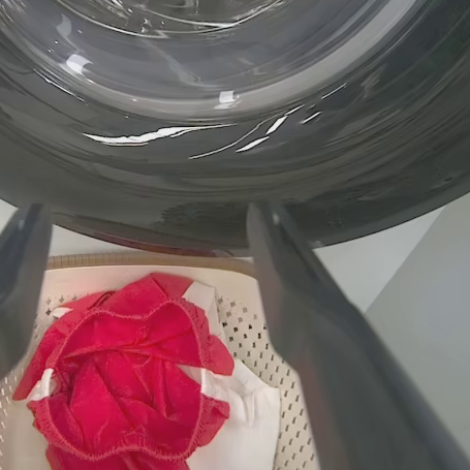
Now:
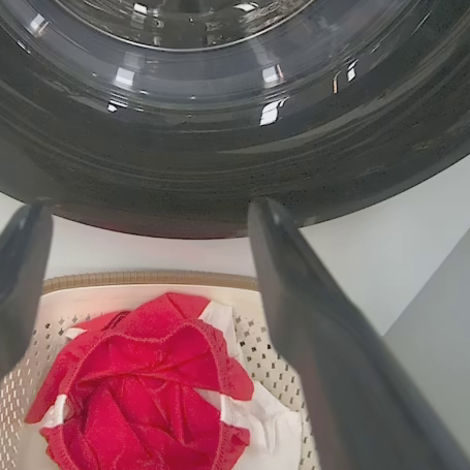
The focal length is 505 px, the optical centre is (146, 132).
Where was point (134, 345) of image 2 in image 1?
[119, 322]
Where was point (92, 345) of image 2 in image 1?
[78, 322]
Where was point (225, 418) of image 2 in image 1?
[205, 391]
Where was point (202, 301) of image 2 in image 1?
[186, 281]
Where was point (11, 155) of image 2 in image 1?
[1, 138]
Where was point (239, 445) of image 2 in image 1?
[218, 417]
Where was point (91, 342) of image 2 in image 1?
[77, 319]
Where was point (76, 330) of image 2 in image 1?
[63, 309]
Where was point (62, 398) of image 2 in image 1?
[49, 372]
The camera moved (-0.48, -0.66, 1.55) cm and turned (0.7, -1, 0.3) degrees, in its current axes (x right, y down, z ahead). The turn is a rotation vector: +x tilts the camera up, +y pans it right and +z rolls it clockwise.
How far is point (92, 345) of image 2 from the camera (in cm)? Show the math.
Same point in image 1: (78, 322)
Lens distortion: small
Without the rotation = (78, 322) rotated by (-0.7, 1, -0.3) degrees = (88, 329)
Shift in y = 329 − 345 = -16 px
Pixels from centre = 329 − 132 = 197 px
Depth = (focal length × move down − pixels from centre × move ahead) / shift = (505 × (-0.66) − 197 × 1.55) / (-16) = (-333.3 − 305.35) / (-16) = -638.65 / (-16) = 39.9 cm
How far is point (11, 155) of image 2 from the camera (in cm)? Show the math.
Same point in image 1: (1, 138)
Lens distortion: small
Without the rotation = (1, 138) rotated by (-0.7, 1, -0.3) degrees = (11, 145)
Shift in y = 145 − 155 = -10 px
Pixels from centre = 145 − 132 = 13 px
Depth = (focal length × move down − pixels from centre × move ahead) / shift = (505 × (-0.66) − 13 × 1.55) / (-10) = (-333.3 − 20.15) / (-10) = -353.45 / (-10) = 35.3 cm
